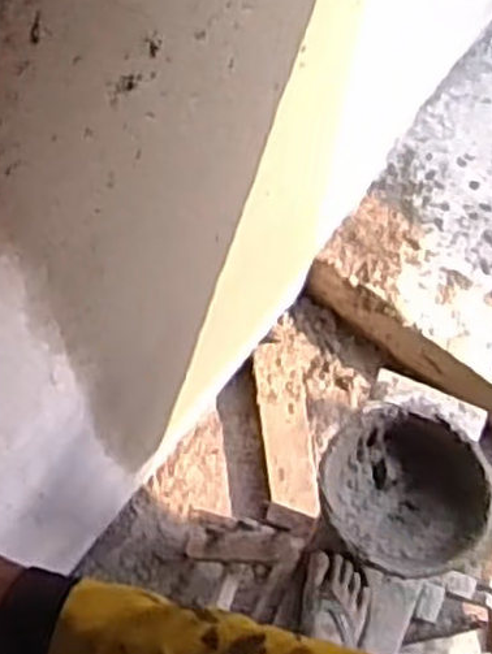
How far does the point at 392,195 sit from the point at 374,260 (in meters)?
0.177

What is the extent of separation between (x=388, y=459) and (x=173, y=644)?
3.144 feet

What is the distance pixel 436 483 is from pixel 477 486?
0.061 meters

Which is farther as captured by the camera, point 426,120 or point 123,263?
point 426,120

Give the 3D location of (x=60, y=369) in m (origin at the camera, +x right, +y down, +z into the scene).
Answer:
(-0.256, 0.060, 1.306)

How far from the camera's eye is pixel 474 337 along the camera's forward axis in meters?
2.291

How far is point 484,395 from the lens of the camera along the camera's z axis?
7.440 ft

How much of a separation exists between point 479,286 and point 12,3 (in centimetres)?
175.7

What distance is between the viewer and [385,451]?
1.390 metres

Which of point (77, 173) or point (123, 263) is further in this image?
point (123, 263)

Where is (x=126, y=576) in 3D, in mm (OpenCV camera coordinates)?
(-292, 612, 2310)

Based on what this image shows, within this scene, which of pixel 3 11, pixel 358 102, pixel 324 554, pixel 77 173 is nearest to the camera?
pixel 3 11

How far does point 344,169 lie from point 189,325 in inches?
30.29

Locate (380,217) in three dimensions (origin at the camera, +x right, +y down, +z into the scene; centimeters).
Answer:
(32.9, -26.6, 232.6)

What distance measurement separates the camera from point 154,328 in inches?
61.22

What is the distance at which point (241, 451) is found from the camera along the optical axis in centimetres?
241.7

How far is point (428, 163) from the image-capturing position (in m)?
2.379

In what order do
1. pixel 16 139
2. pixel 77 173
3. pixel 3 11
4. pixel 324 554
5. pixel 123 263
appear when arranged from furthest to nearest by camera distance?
pixel 324 554 > pixel 123 263 > pixel 77 173 > pixel 16 139 > pixel 3 11

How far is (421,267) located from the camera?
7.554 ft

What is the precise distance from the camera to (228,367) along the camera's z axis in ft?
7.932

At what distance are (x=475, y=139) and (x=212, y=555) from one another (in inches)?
48.42

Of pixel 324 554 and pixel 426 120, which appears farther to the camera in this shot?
pixel 426 120

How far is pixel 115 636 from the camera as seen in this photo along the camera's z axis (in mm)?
468
